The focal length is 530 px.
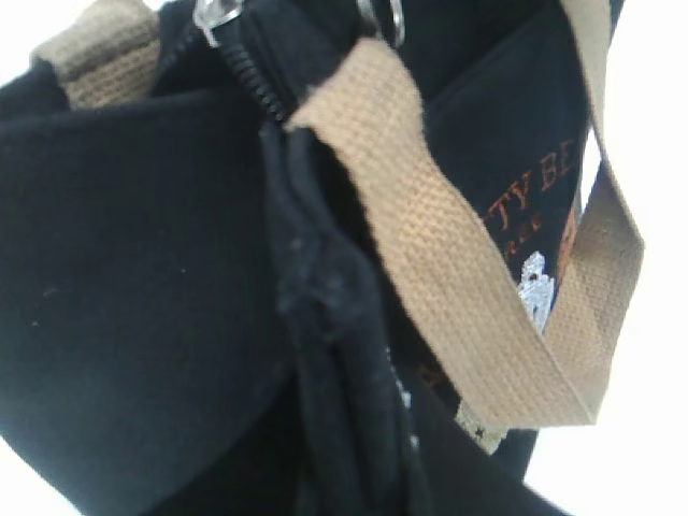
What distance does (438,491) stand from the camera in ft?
0.216

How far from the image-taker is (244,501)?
0.207 feet

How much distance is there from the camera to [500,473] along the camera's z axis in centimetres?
7.2

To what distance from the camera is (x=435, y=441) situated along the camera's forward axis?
7.8 cm

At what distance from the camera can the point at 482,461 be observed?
7.5 cm

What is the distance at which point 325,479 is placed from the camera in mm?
69

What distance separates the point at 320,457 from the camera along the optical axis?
0.074 metres

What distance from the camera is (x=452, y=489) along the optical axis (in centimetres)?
6.6

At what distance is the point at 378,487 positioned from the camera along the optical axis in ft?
0.231
